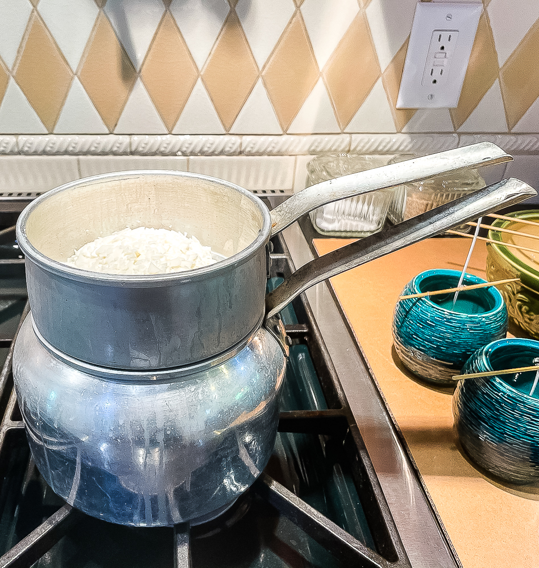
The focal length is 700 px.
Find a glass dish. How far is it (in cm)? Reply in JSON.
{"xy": [432, 194], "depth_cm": 73.8}
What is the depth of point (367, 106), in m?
0.77
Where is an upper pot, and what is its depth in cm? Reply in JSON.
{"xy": [208, 289], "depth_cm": 36.7}
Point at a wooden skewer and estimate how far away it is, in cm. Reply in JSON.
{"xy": [459, 288], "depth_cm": 53.7}
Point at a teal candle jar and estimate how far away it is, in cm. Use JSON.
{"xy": [445, 324], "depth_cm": 51.3}
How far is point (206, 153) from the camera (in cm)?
76.2
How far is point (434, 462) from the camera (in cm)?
48.5
